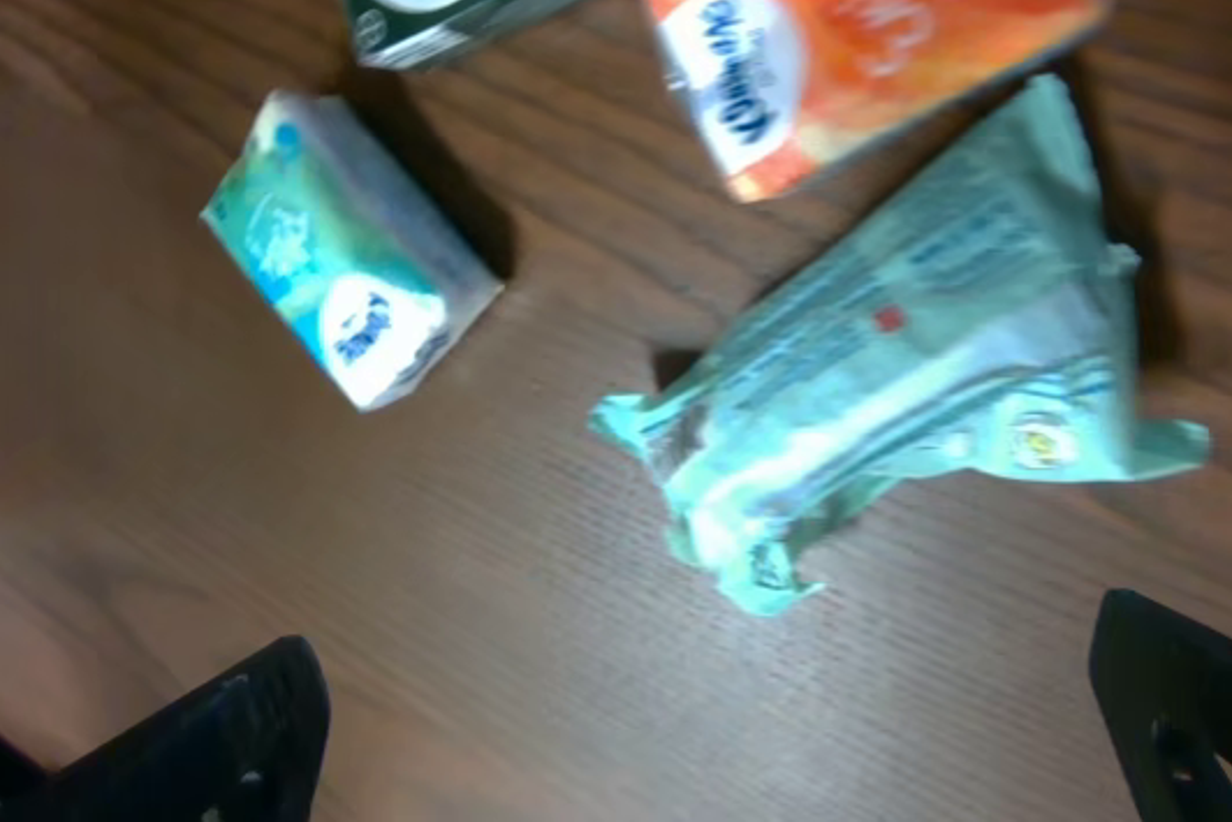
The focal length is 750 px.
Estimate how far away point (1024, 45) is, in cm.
12.7
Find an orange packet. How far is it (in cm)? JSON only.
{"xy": [811, 68], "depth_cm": 14.1}
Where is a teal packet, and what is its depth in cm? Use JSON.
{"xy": [934, 360], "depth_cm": 14.1}
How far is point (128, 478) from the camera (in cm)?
31.2
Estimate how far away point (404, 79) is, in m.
0.209
